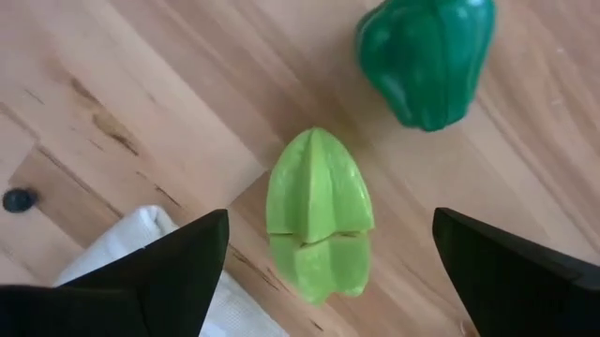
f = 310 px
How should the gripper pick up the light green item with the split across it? Close gently on its sides so it doesn't come apart at the split.
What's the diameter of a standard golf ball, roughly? About 43 mm
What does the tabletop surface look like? Wood grain with visible plank seams
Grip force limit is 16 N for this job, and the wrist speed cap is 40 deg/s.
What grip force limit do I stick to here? Keep the grip force at or below 16 N.
Euclidean distance, fingertips → the light-green fruit near [319, 215]? 0.02 metres
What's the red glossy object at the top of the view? It's dark green, not red.
